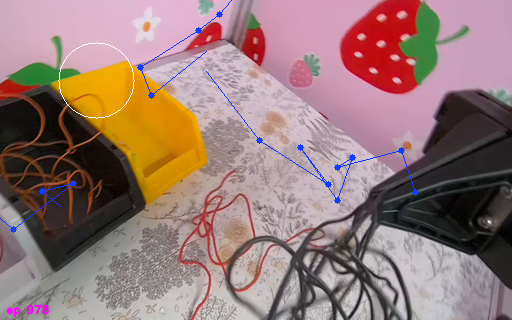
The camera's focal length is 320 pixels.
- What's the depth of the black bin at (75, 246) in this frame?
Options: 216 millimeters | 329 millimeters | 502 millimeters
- 329 millimeters
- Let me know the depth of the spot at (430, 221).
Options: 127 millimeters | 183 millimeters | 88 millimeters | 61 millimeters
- 183 millimeters
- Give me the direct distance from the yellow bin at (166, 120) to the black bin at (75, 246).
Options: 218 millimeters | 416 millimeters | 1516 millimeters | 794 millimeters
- 218 millimeters
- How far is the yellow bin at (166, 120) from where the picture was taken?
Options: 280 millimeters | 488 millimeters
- 488 millimeters
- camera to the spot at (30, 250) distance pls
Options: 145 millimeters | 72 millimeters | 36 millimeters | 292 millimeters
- 292 millimeters
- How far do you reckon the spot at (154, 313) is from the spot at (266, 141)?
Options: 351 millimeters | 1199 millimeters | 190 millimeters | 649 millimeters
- 351 millimeters
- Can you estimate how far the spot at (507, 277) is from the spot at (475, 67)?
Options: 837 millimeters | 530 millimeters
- 530 millimeters
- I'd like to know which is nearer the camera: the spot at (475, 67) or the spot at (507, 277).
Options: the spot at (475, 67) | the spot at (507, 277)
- the spot at (507, 277)
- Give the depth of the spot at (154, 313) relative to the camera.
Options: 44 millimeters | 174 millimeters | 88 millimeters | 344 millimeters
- 344 millimeters
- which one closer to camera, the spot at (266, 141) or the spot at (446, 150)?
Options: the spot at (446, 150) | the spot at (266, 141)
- the spot at (446, 150)
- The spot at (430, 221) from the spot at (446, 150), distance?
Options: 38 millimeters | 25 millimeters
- 38 millimeters
